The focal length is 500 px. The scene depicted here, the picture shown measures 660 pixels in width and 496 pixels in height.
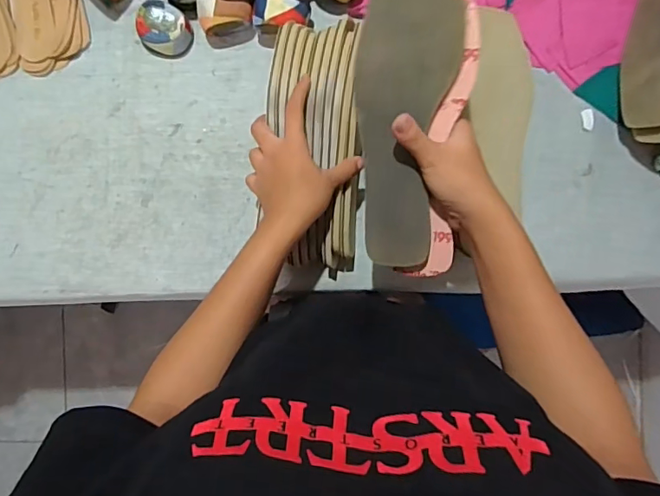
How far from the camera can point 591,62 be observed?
0.59 m

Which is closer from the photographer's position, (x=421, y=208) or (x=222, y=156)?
(x=421, y=208)

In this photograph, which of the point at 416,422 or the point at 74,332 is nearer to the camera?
the point at 416,422

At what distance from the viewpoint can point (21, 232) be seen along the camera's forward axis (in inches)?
22.30

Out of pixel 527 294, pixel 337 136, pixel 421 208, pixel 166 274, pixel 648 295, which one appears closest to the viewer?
pixel 527 294

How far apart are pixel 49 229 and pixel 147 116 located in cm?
18.0

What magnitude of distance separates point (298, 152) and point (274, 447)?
316 mm

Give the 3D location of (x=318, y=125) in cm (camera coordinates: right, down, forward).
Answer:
(-1.5, -12.2, 51.1)

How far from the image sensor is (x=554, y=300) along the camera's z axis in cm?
39.8

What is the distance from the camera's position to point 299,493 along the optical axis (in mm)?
201

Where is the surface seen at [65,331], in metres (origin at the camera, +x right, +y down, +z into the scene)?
(-0.740, 0.233, 1.292)

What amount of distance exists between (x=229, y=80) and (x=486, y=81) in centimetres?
28.1

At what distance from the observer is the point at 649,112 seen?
0.54m

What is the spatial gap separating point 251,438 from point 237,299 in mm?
209

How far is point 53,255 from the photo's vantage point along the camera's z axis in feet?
1.85

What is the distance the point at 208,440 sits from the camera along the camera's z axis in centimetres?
21.8

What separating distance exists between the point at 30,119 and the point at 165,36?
0.20 meters

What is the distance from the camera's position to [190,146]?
0.59 meters

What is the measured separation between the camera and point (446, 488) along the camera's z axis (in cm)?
20.7

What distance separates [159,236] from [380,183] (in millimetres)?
282

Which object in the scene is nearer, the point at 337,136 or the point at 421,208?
the point at 421,208

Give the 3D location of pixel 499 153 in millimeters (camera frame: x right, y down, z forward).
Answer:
(159, -88, 507)

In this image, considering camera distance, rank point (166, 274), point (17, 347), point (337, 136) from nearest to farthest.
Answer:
point (337, 136) < point (166, 274) < point (17, 347)
